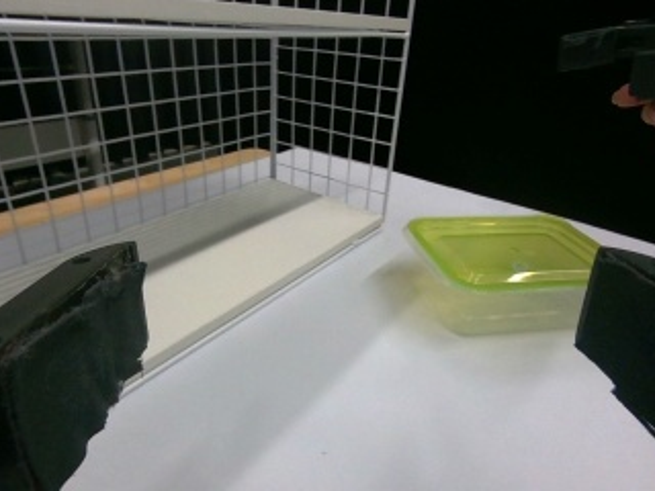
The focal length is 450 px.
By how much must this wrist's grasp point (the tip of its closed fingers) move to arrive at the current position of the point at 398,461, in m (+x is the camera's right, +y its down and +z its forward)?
(0.029, 0.104, 0.115)

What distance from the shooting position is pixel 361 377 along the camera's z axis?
0.917 ft

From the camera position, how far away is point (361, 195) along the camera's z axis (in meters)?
0.55

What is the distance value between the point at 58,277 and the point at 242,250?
306 millimetres

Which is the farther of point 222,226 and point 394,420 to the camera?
point 222,226

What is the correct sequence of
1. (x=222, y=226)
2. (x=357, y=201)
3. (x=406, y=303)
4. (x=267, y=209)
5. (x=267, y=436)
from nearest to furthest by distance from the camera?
(x=267, y=436)
(x=406, y=303)
(x=222, y=226)
(x=267, y=209)
(x=357, y=201)

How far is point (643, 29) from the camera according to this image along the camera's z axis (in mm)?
293

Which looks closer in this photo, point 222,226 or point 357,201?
point 222,226

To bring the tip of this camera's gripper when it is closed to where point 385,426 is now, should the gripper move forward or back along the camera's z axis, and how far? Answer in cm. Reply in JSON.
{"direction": "forward", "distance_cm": 13.4}

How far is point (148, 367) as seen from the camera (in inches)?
10.21

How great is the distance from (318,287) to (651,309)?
299mm

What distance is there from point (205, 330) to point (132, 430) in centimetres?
7.8

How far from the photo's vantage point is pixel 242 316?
31.8 cm

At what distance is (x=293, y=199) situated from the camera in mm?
484

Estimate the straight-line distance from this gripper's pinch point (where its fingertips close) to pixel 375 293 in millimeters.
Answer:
255

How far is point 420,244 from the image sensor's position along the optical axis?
0.34 meters

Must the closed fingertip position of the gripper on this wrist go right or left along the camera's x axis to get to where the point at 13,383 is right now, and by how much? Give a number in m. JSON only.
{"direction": "left", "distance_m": 0.047}

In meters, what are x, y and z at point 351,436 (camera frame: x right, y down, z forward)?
(0.013, 0.104, 0.240)

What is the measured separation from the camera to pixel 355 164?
64.3cm

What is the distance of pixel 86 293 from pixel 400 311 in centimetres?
29.2

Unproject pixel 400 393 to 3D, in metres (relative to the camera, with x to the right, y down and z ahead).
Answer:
(0.044, 0.090, 0.270)

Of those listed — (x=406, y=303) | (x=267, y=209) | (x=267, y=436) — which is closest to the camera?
(x=267, y=436)

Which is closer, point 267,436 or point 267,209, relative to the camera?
point 267,436

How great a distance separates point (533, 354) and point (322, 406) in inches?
6.21

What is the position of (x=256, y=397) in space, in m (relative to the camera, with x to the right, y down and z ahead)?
(-0.041, 0.089, 0.258)

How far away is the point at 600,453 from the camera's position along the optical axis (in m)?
0.24

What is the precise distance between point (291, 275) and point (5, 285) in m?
0.20
